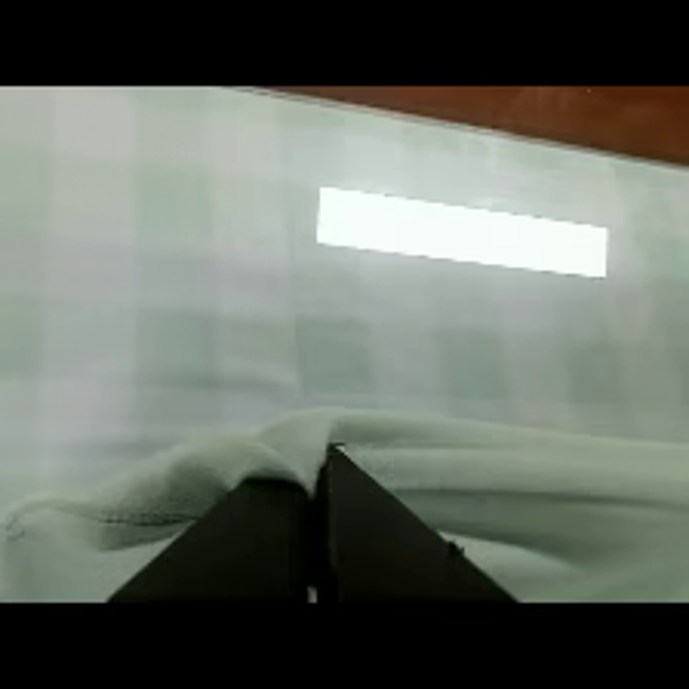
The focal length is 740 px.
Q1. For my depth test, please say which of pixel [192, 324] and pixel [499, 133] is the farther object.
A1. pixel [499, 133]

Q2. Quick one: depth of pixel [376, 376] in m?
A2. about 0.364 m

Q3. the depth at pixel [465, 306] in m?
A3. about 0.399 m

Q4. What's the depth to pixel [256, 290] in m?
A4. about 0.362 m

